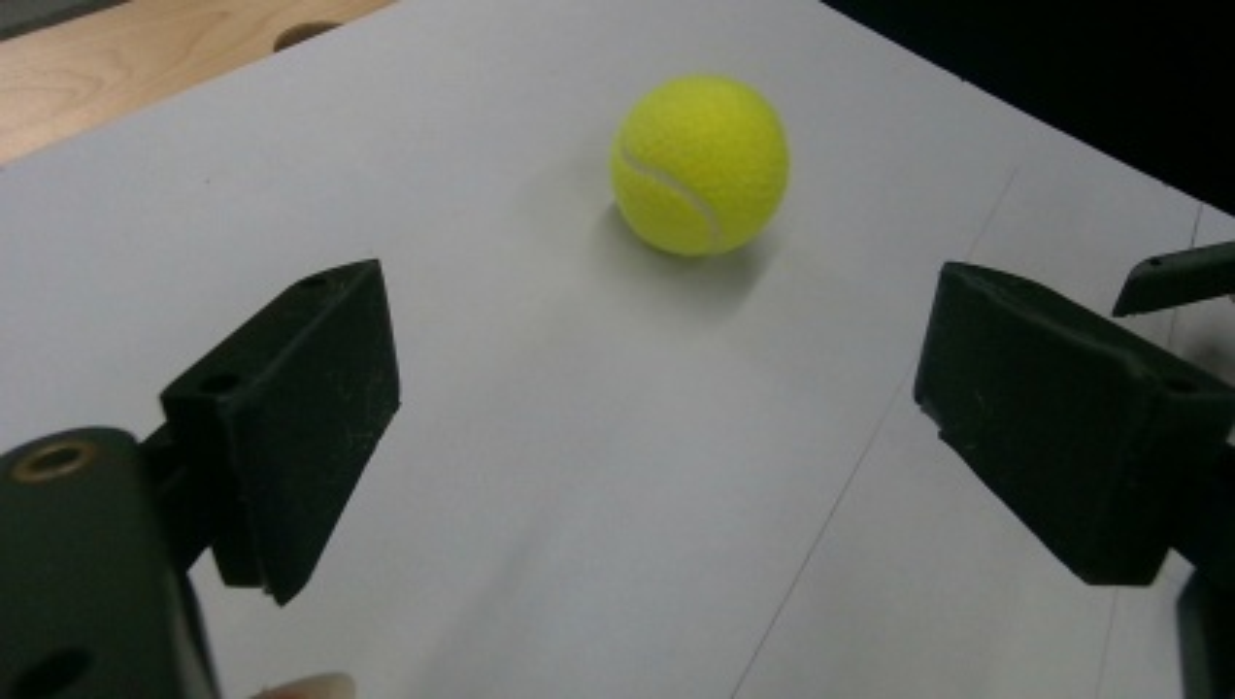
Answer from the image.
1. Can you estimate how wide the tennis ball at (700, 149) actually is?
63 mm
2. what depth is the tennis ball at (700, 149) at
212 mm
